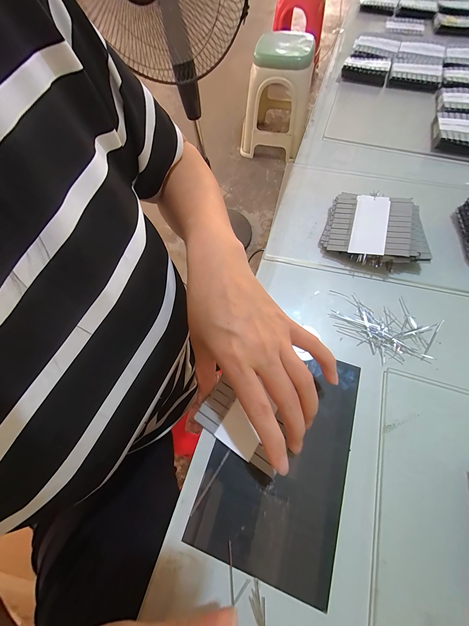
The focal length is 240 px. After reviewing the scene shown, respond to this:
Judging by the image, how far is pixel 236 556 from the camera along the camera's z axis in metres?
0.175

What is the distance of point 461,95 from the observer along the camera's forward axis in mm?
380

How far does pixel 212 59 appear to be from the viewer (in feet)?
2.030

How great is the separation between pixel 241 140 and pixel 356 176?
57.76 inches

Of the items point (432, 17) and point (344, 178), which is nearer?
point (344, 178)

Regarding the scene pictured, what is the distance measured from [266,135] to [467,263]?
61.56 inches

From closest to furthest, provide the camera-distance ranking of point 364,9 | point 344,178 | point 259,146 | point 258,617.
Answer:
1. point 258,617
2. point 344,178
3. point 364,9
4. point 259,146

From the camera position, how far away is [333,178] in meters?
0.343

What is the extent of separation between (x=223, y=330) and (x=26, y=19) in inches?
8.25

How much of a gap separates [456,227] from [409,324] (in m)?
0.151

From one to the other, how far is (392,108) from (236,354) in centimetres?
54.4

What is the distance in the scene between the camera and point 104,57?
178mm

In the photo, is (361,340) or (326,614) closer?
(326,614)

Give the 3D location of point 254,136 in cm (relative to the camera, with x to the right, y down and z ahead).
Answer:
(11.8, -105.5, 145.6)

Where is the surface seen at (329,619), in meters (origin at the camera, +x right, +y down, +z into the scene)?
(0.063, 0.204, 0.162)

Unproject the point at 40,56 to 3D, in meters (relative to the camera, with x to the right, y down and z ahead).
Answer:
(-0.115, -0.152, 0.144)

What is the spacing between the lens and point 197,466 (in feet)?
0.662

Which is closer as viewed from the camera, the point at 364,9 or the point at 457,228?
the point at 457,228

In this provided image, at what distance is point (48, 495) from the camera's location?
170 mm

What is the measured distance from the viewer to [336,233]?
0.281m

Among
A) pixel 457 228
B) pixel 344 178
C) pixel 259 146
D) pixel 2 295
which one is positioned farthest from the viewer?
pixel 259 146

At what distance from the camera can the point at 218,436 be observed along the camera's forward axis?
0.676ft

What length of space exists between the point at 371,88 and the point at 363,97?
0.057 ft
